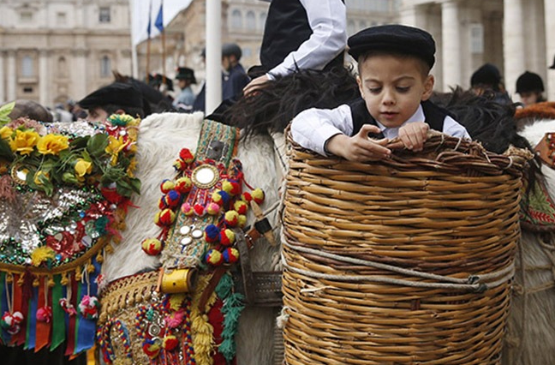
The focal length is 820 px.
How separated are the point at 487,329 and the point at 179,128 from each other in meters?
1.31

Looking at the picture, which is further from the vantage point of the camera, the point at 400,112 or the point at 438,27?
the point at 438,27

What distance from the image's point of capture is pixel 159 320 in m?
2.51

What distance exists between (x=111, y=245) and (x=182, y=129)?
552 millimetres

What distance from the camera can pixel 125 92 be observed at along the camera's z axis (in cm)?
505

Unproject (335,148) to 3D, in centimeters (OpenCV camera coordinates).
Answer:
(15, -9, 215)

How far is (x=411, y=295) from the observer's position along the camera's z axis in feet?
7.09

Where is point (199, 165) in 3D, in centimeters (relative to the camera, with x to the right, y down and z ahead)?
(-26, -6, 270)

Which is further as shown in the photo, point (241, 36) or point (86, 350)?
point (241, 36)

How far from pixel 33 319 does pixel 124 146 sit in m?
0.63

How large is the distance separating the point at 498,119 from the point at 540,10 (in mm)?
45943

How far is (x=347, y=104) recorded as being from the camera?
2.56 metres

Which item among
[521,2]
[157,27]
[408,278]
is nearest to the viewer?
[408,278]

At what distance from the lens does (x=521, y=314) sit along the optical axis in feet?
9.21

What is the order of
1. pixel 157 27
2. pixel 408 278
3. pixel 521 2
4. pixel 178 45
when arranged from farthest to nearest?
pixel 178 45, pixel 521 2, pixel 157 27, pixel 408 278

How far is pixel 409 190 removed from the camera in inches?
83.0

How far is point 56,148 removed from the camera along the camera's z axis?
8.60 feet

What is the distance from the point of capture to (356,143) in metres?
2.09

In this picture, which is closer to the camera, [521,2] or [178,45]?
[521,2]

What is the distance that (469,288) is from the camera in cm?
219

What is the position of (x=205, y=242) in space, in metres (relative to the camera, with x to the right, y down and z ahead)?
(-0.23, 0.19, 2.55)

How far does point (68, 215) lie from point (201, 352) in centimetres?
62

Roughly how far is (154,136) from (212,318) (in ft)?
2.40
